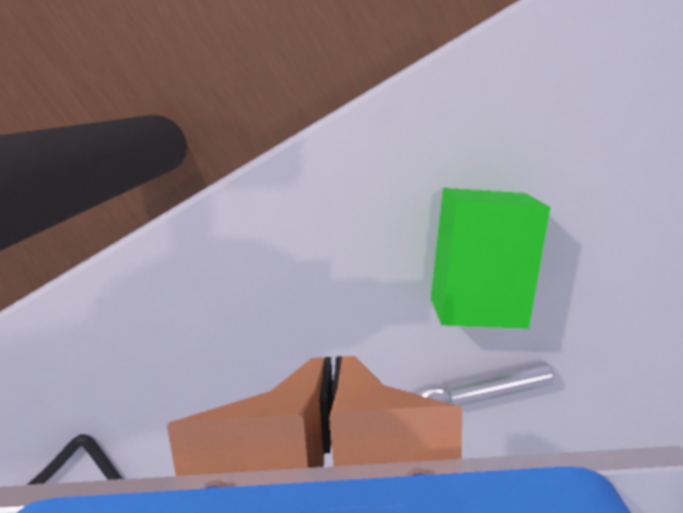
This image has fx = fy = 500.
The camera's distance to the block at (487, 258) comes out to 19.0 cm.
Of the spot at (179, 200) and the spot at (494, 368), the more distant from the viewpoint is the spot at (179, 200).
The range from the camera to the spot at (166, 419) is 24.5 cm.
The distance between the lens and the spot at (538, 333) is 23.0 cm.
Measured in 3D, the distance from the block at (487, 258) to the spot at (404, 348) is 6.6 cm.
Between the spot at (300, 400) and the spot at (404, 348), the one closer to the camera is the spot at (300, 400).
